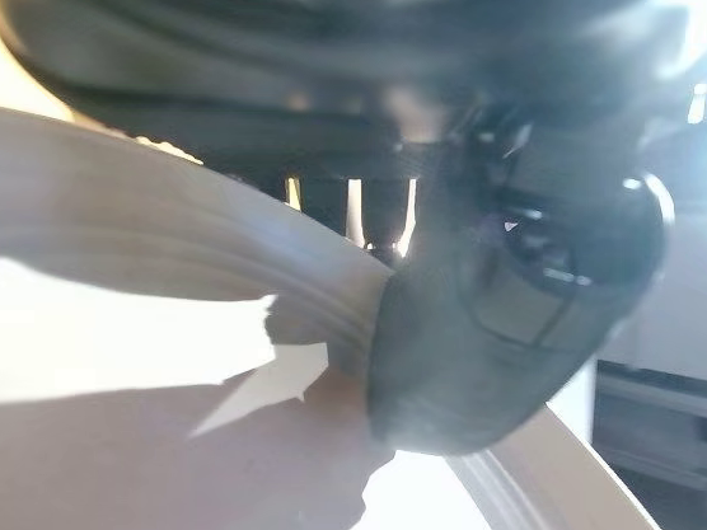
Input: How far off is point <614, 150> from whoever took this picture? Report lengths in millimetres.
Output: 44 millimetres
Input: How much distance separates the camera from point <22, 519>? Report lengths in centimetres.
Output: 4 centimetres
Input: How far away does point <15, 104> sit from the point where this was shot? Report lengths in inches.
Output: 3 inches
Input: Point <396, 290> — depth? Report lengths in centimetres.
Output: 6 centimetres
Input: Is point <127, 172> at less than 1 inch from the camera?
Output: nope
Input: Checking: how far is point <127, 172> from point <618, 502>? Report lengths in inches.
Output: 4 inches
